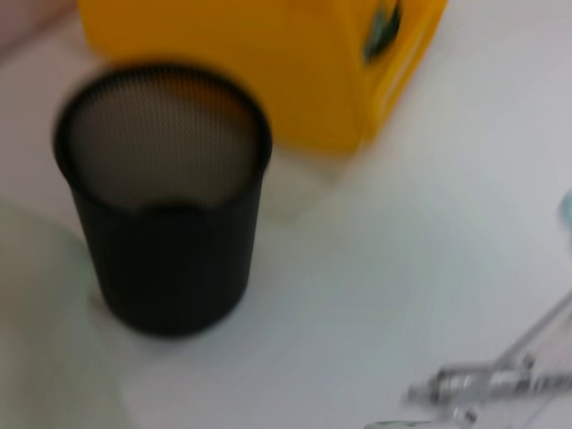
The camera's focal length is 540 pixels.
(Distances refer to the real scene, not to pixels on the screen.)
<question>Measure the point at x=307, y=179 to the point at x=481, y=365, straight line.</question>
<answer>Measured point to point, the point at x=307, y=179 and the point at x=481, y=365 are 144 mm apart.</answer>
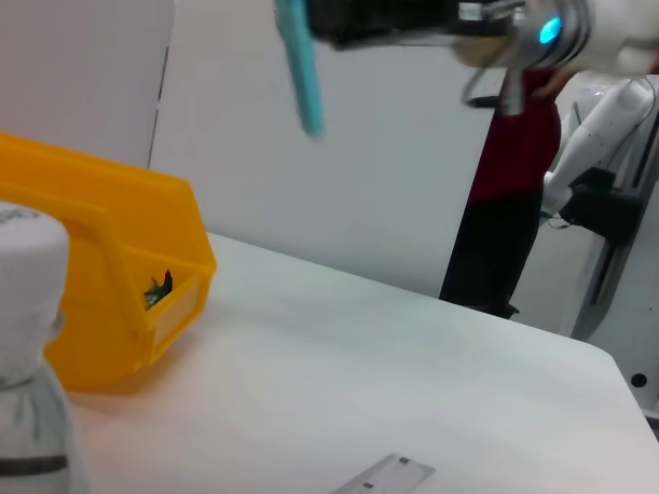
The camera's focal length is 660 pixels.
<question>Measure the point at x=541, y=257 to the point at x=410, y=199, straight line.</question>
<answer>Measured point to point, the point at x=541, y=257 and the point at x=410, y=199 are 1819 mm apart.</answer>
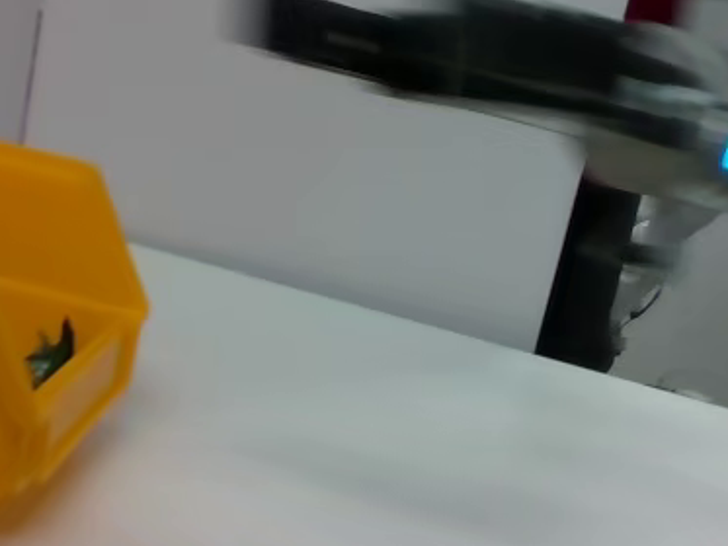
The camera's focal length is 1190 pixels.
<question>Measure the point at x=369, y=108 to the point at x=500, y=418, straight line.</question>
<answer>Measured point to point, the point at x=369, y=108 and the point at x=500, y=418 are 257 mm apart.</answer>
